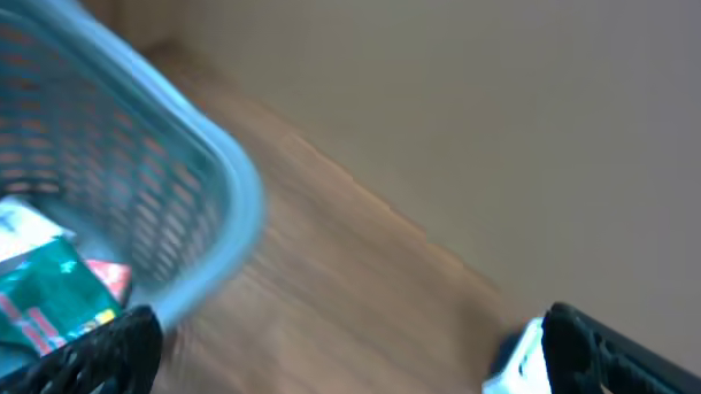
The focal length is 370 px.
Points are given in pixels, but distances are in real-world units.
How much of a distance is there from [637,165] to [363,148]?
14.70 inches

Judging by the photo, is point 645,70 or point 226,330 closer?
point 645,70

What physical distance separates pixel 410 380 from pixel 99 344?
20.22 inches

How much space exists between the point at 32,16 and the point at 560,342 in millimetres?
362

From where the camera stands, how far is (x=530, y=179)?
50.9 cm

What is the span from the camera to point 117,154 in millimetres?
315

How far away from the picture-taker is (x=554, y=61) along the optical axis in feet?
1.339

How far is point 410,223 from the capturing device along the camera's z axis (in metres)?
0.676

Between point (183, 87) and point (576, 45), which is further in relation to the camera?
point (183, 87)

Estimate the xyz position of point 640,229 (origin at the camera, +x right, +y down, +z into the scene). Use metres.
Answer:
(0.375, 0.042, 0.474)

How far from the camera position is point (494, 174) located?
53.1 cm

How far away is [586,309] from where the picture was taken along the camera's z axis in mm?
594

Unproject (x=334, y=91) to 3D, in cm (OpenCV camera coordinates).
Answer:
(-2.4, -16.6, 58.6)

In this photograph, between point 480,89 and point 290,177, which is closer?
point 480,89

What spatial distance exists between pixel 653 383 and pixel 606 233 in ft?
1.743

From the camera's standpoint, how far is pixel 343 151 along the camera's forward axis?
0.653 meters

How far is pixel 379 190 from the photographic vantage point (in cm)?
66.6
